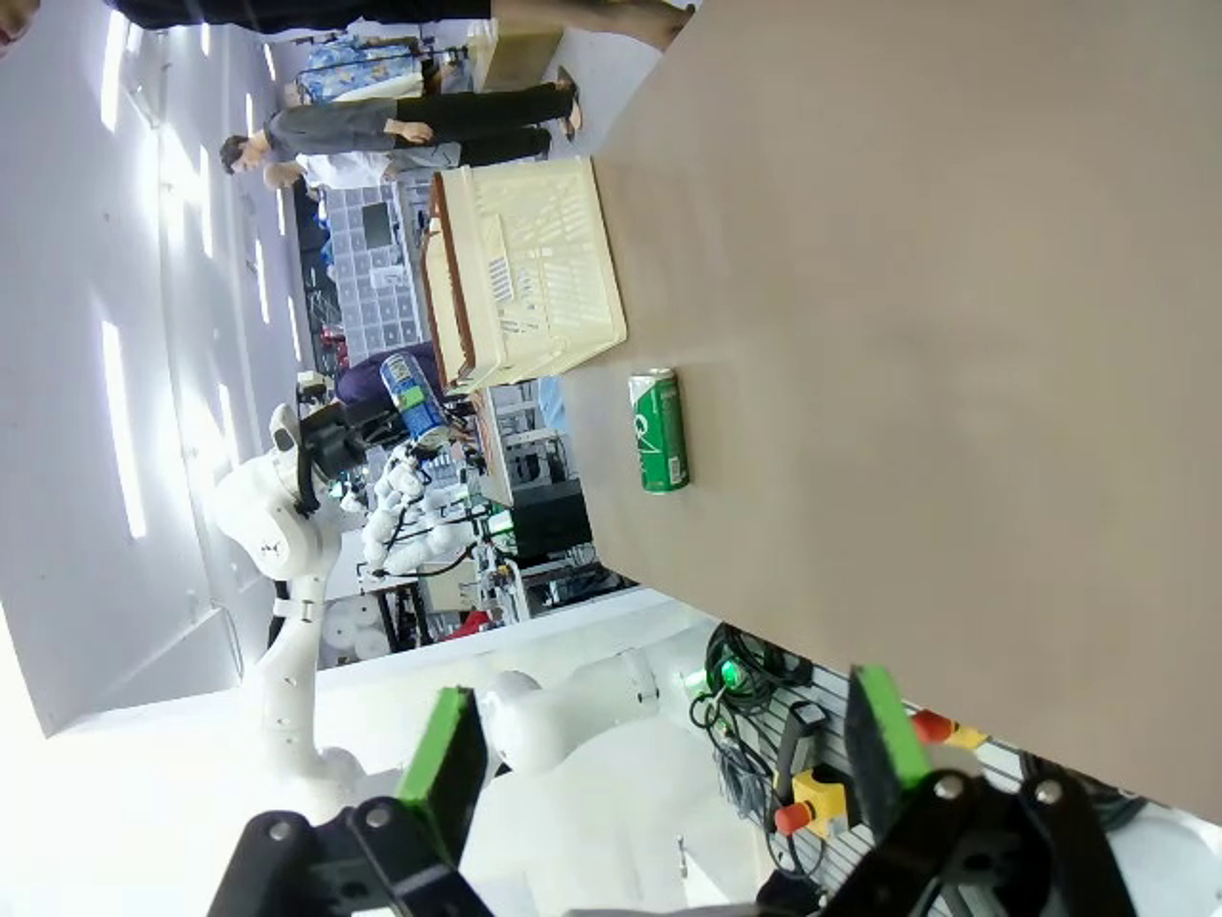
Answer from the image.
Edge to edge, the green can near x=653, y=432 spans 51 mm.
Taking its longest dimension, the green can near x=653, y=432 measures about 131 mm.
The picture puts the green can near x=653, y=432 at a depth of 727 mm.
